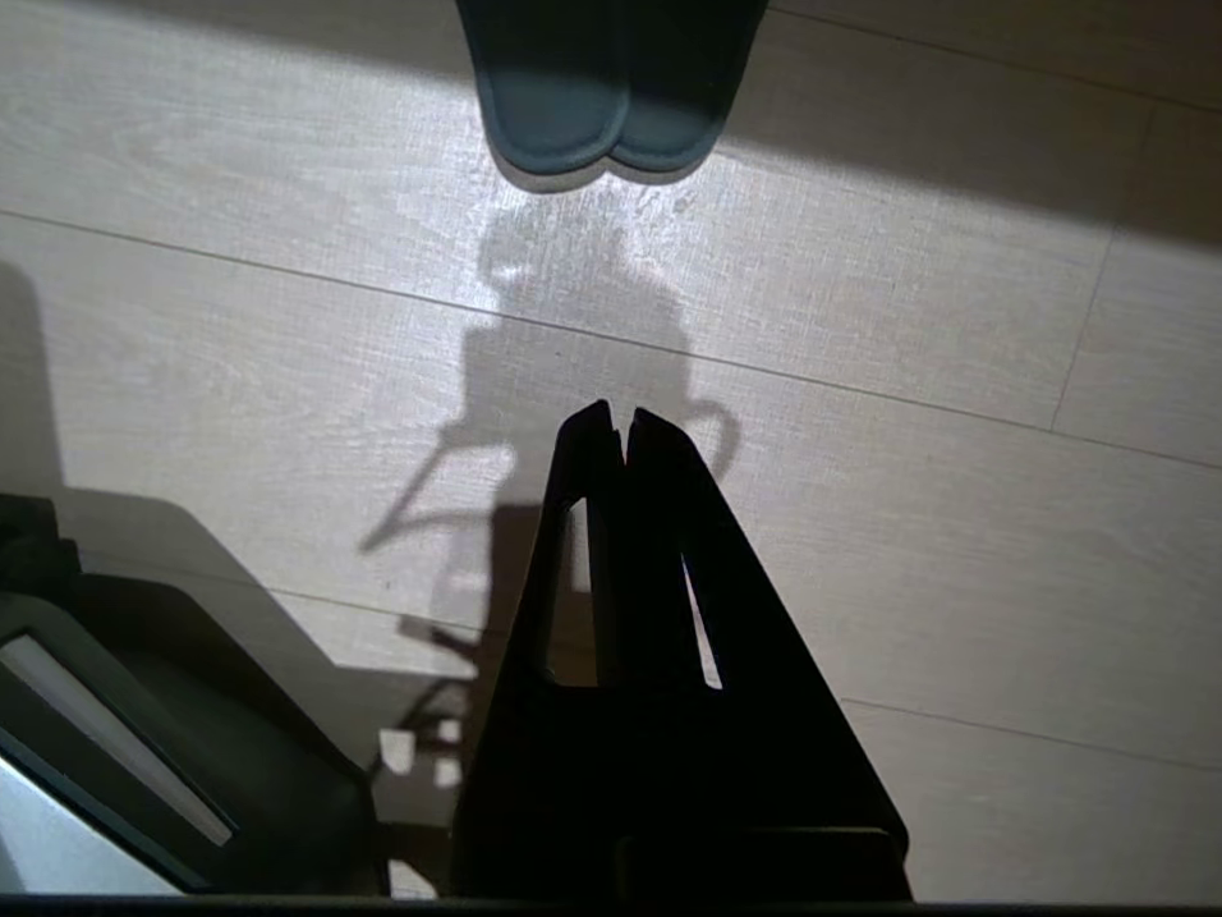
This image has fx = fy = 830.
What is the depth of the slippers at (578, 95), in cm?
44.7
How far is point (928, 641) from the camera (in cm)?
52.9
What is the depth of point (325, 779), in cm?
52.1
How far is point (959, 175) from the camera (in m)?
0.472
